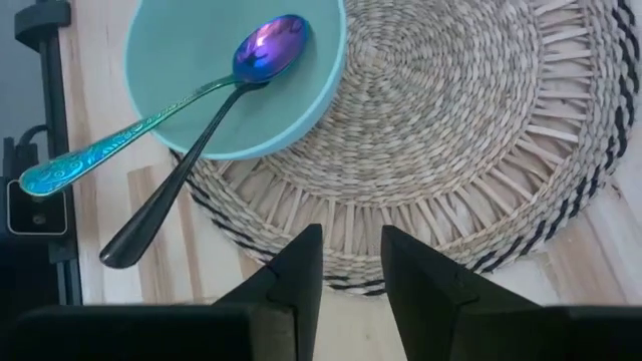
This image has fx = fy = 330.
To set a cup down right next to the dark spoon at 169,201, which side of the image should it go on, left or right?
Left
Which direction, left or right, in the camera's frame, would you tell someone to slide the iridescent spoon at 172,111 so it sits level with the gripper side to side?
Right
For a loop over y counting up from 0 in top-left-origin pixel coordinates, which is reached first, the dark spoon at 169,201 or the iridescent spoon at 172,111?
The iridescent spoon
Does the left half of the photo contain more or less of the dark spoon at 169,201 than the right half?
More
